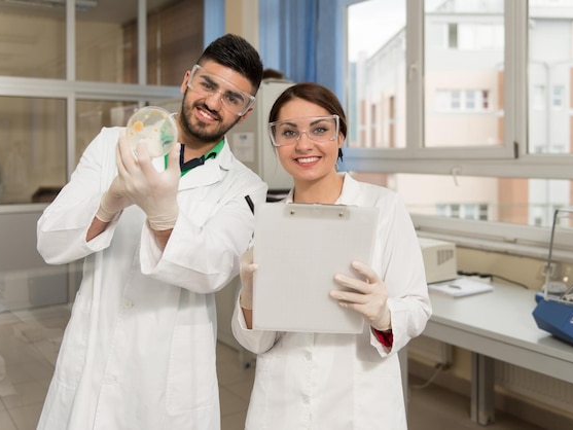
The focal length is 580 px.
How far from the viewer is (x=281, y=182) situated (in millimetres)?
3413

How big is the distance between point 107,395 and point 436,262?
1757 millimetres

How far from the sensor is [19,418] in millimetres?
2076

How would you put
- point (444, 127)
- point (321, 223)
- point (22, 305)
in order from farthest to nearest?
point (444, 127)
point (22, 305)
point (321, 223)

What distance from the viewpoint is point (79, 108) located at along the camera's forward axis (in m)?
4.33

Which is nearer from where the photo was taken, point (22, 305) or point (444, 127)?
point (22, 305)

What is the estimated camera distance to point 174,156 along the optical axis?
1039 millimetres

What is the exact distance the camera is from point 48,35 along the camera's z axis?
423 cm

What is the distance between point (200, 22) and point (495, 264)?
3.08m

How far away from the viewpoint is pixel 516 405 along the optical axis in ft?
9.33

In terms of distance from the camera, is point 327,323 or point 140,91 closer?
point 327,323

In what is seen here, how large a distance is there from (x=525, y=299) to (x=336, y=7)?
2.33m

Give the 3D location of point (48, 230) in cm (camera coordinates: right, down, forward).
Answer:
(-47, 3, 117)

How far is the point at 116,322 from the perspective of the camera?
1291 mm

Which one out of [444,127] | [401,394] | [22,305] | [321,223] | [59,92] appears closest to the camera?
[321,223]

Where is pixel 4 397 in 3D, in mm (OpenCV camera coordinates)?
(-1089, 705, 2282)

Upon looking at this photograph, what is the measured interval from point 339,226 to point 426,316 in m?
0.34

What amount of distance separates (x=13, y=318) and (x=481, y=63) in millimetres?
2817

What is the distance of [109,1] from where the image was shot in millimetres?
4509

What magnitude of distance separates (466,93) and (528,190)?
2.46 ft

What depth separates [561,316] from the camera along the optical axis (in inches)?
75.1

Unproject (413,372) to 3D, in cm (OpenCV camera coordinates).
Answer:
(73, 91, 337)

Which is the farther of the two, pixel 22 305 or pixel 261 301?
pixel 22 305
